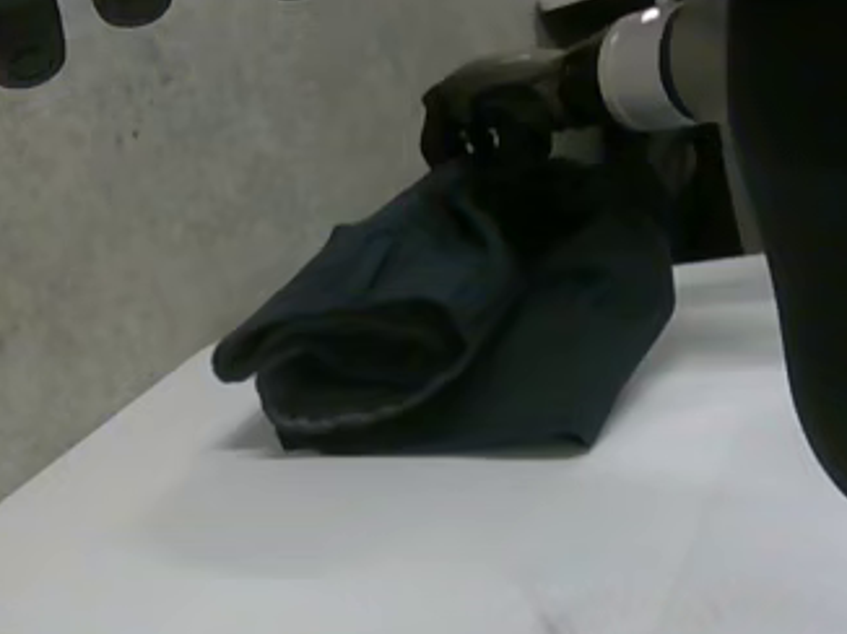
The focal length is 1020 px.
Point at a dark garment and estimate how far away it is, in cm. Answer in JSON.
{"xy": [479, 318], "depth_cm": 58.9}
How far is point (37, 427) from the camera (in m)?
0.83
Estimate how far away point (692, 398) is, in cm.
55.6
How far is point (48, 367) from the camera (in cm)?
84.5
